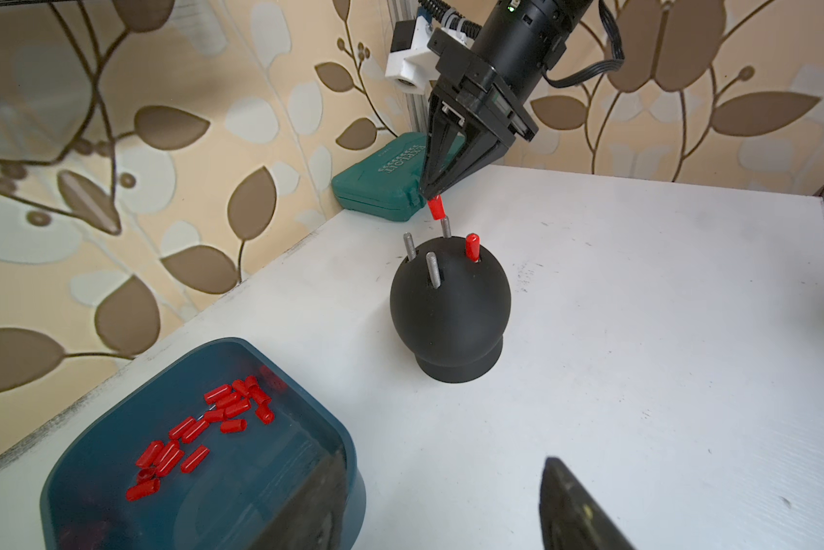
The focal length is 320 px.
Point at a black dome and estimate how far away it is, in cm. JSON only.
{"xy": [450, 312], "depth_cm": 26.4}
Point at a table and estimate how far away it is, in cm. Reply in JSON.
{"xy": [657, 353], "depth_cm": 31.0}
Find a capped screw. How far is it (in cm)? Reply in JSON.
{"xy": [472, 246], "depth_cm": 27.4}
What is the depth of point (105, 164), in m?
0.385
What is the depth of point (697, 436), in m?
0.254
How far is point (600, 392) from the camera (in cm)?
29.3
